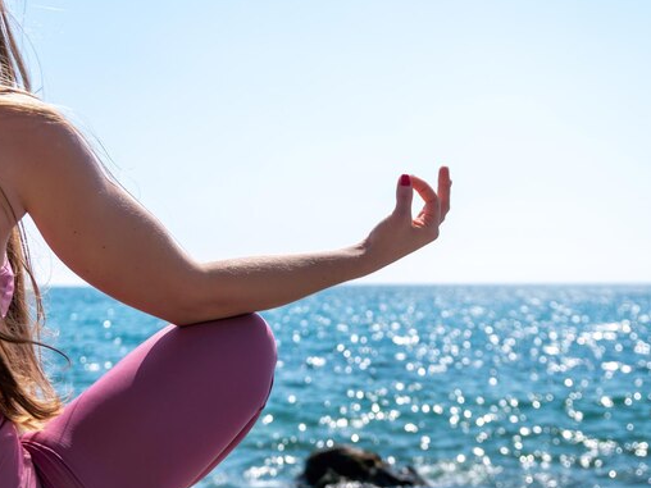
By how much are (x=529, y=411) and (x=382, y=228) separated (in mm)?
16241

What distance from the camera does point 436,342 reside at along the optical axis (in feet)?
120

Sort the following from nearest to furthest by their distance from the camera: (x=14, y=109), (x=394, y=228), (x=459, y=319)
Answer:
1. (x=14, y=109)
2. (x=394, y=228)
3. (x=459, y=319)

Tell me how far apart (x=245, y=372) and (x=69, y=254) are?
384 millimetres

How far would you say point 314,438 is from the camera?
14395 mm

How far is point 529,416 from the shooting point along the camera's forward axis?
1691cm

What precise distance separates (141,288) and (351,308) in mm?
74609

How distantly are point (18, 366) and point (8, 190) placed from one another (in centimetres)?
36

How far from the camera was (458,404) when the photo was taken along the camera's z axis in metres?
18.4

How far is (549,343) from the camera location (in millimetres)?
36256

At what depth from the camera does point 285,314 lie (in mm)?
66647

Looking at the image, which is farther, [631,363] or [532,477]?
[631,363]

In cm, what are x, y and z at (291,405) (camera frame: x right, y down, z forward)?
(-62, 294, 1764)

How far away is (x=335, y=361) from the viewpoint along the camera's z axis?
2763 cm

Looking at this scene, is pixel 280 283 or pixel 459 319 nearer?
pixel 280 283

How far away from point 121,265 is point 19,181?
232 mm

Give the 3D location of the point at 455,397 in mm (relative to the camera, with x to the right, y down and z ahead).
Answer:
(2622, 3100, 19474)

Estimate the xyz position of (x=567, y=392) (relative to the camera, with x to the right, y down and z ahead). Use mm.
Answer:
(5142, 3164, 20525)

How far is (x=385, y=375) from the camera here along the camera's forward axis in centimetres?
2390

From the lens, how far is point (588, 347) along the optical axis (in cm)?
3480

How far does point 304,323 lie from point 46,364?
163 feet

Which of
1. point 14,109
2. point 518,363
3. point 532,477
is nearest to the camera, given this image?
point 14,109

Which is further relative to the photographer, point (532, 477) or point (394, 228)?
point (532, 477)
